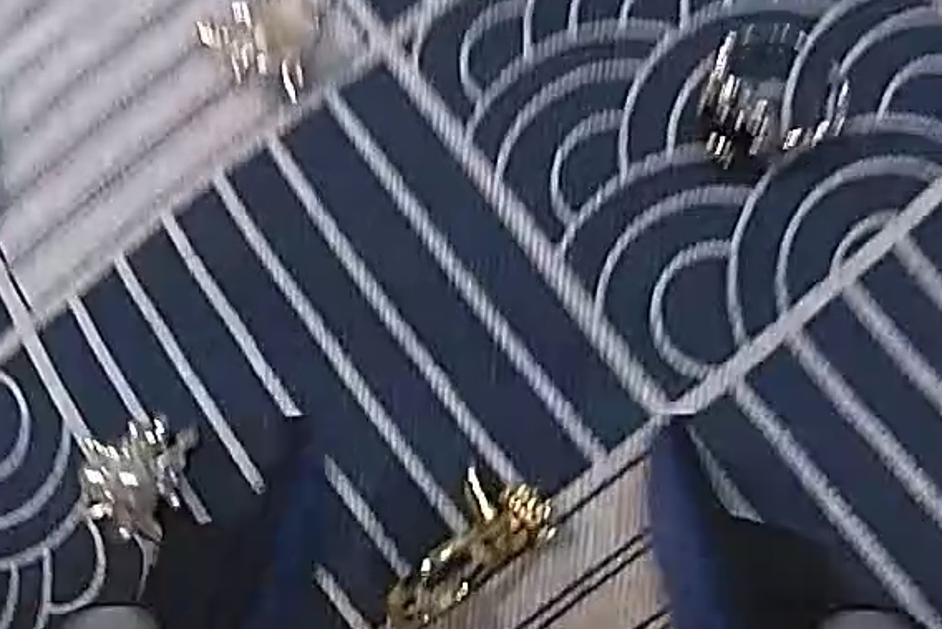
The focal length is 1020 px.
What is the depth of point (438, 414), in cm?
14.3
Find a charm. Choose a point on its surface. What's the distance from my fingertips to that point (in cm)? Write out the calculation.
Where the fingertips would meet: pixel (486, 461), depth ~ 12.9 cm
Charm: pixel (267, 37), depth ~ 16.6 cm
Ahead = object depth - fingertip depth = 16.6 - 12.9 = 3.7 cm
Right of the fingertips ~ -3.6 cm
Down from the fingertips ~ -6.0 cm
Straight-line distance = sqrt(ahead**2 + right**2 + down**2) = sqrt(3.7**2 + (-3.6)**2 + (-6.0)**2) = 7.9 cm
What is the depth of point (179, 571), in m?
0.09
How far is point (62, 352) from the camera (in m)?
0.15
